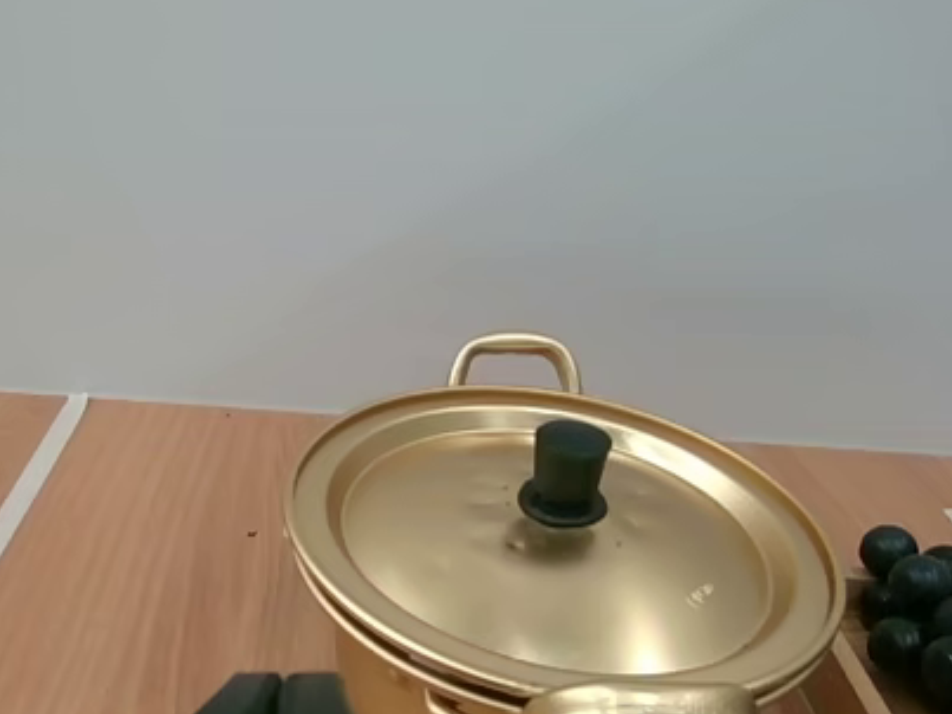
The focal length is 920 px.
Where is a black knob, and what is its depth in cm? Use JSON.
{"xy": [568, 471], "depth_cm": 27.0}
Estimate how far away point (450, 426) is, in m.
0.338
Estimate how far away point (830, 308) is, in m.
0.465
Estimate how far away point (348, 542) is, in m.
0.277
